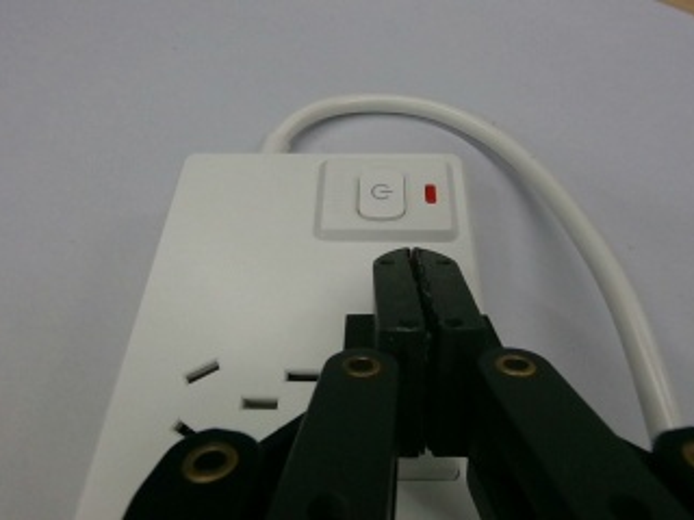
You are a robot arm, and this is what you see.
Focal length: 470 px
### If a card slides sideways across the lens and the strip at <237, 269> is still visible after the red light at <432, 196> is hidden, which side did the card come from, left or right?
Right.

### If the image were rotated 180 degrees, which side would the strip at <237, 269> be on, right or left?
Right.

